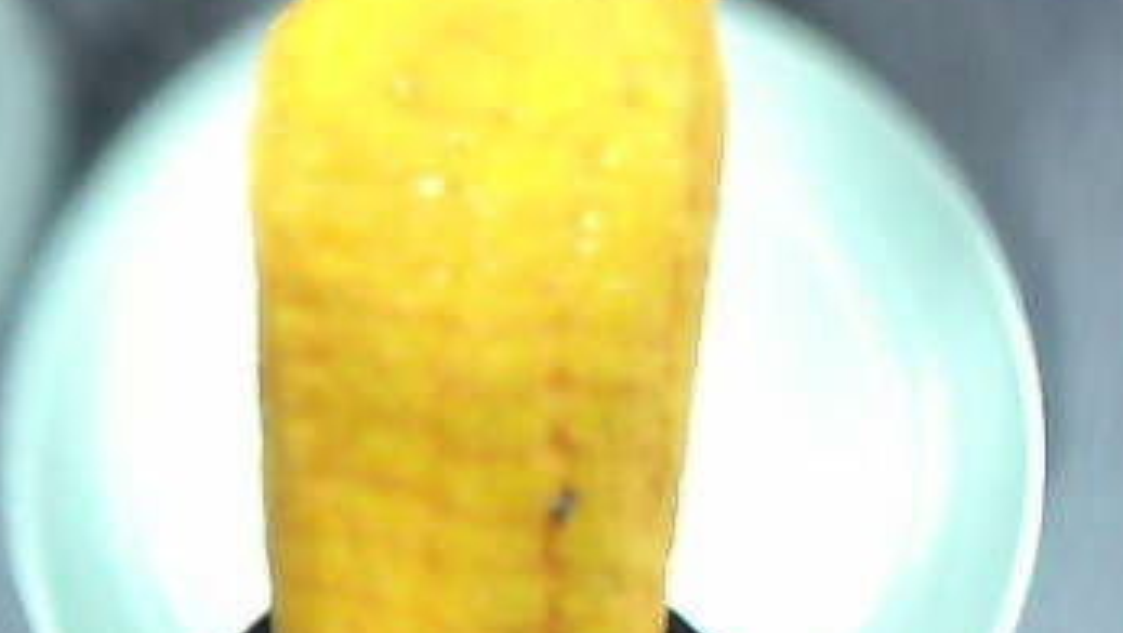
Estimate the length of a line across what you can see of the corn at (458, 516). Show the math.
True size ≈ 2.8 cm
Edges: (271, 516), (673, 516)
Size in pixels = 673 - 271 = 402 px
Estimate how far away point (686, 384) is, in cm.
10.1
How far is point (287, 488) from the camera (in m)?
0.100
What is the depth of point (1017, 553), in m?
0.293
